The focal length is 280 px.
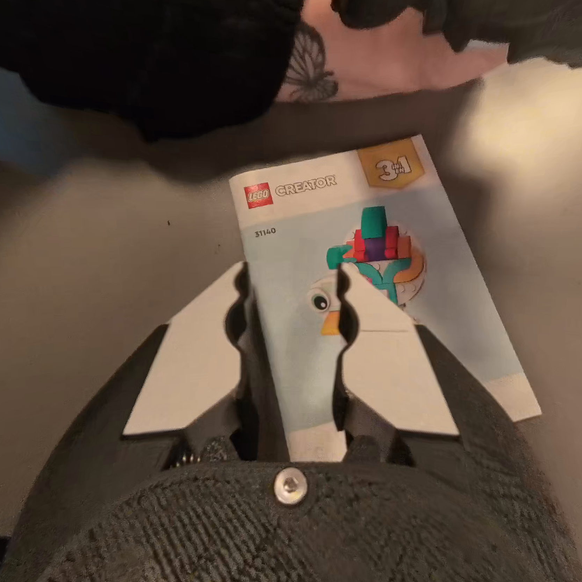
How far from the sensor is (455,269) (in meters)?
0.160

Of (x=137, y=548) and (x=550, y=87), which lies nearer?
(x=137, y=548)

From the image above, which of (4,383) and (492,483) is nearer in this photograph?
(492,483)

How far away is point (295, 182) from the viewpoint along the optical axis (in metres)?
0.182

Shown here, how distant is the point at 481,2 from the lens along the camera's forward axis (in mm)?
99

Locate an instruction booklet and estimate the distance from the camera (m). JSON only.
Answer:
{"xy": [448, 318], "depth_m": 0.154}

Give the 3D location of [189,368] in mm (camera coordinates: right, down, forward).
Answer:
(-28, 21, 78)

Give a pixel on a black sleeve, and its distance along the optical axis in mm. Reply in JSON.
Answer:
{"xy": [121, 35], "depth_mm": 157}

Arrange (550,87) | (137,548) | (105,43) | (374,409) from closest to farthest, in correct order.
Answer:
(137,548) → (374,409) → (105,43) → (550,87)

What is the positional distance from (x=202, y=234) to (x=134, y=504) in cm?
15.1

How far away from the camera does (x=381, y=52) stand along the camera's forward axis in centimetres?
15.5

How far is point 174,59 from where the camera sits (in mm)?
160

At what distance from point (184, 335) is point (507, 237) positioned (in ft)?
0.593

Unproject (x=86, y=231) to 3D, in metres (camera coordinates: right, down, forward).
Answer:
(-0.133, -0.039, 0.185)

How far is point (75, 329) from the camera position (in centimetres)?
17.0

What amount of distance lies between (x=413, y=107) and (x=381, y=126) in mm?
26

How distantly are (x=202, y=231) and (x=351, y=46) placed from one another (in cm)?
13.5

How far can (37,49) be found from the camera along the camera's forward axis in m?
0.167

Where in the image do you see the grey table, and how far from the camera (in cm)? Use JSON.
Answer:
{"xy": [85, 282], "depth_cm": 17.7}

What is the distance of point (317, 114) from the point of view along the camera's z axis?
0.631 feet
